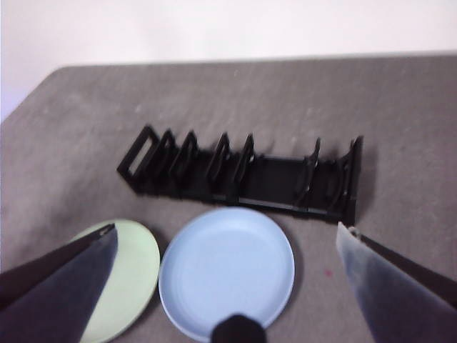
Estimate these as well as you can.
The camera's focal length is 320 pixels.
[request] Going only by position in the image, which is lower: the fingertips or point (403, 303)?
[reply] point (403, 303)
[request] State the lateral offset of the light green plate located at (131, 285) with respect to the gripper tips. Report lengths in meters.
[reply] 0.162 meters left
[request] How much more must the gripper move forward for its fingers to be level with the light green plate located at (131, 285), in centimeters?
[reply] 29.5 centimeters
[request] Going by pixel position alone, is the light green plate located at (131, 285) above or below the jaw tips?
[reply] below
